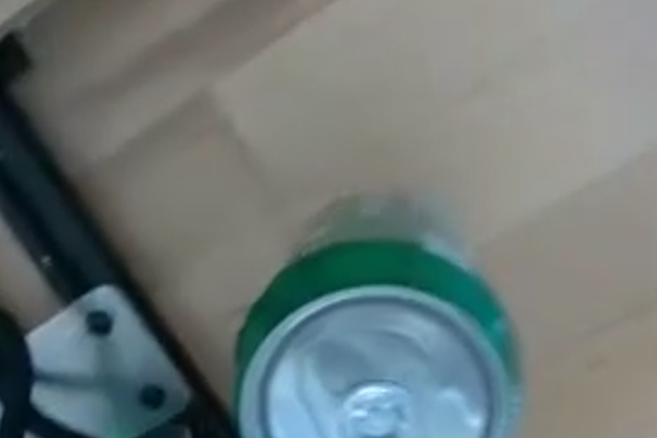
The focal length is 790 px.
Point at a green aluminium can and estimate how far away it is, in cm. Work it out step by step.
Location: (375, 337)
Endpoints: (239, 367), (517, 367)
Span in pixels = 517 − 239 = 278 px
True span ≈ 5.6 cm
Distance = focal length × true span / span in pixels = 790 × 5.6 / 278 = 15.9 cm
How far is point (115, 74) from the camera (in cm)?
26.7
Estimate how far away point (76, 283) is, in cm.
26.5
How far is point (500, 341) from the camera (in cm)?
16.2
